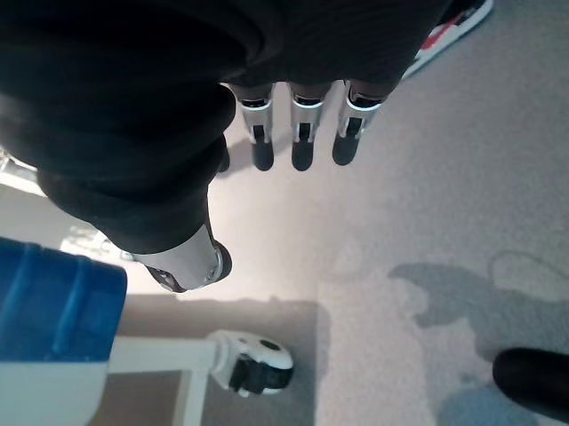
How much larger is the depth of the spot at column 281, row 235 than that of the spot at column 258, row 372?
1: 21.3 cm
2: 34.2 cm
1: 21.3 cm
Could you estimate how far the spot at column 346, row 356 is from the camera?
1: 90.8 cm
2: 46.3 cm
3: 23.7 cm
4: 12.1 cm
2: 46.3 cm
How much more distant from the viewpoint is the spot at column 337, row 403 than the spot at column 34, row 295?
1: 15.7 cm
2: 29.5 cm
2: 29.5 cm
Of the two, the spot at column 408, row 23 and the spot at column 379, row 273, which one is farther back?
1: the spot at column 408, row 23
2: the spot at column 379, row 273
2: the spot at column 379, row 273
